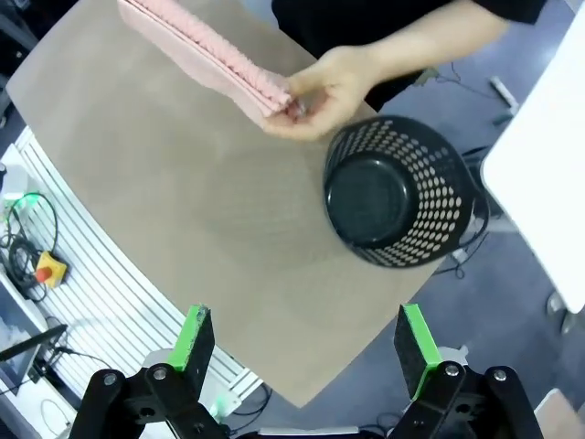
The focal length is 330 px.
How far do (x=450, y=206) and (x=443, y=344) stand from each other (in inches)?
55.54

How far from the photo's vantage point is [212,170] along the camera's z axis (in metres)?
0.66

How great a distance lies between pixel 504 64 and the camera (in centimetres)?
162.7

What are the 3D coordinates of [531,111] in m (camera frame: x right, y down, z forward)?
(0.654, -0.314, 0.704)

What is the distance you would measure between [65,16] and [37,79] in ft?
0.69

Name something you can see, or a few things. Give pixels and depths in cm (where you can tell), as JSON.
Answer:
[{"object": "basket", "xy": [398, 196], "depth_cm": 67.7}, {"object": "towel", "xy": [211, 55]}]

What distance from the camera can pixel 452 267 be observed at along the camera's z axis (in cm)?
161.3

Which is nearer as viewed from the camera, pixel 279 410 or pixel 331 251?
pixel 331 251

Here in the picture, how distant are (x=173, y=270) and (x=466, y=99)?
179.1 cm

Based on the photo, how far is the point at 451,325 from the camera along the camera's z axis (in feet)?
5.32

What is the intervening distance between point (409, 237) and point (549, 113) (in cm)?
62.0

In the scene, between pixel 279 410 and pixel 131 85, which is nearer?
pixel 131 85

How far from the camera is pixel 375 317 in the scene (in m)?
0.68

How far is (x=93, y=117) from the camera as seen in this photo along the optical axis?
25.68 inches

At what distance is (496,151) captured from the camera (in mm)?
696

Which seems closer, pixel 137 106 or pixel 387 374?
pixel 137 106

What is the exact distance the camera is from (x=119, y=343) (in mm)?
788

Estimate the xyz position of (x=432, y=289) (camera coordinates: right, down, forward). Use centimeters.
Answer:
(72.9, 33.7, 160.9)
